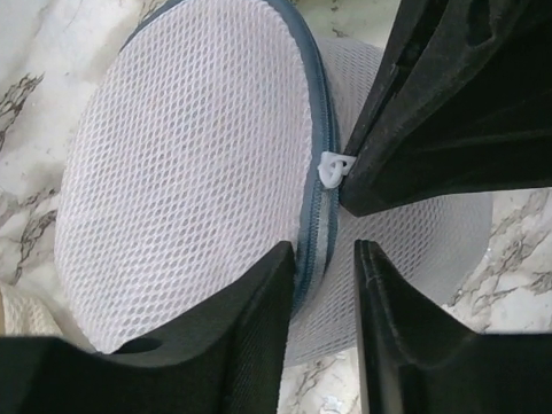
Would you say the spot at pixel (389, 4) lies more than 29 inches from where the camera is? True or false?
False
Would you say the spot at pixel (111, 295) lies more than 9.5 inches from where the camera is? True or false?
False
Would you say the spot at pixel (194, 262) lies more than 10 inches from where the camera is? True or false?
False
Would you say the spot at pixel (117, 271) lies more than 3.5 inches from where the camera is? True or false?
True
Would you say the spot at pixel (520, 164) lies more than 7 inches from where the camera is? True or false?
False
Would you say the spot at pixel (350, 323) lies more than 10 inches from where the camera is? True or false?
False
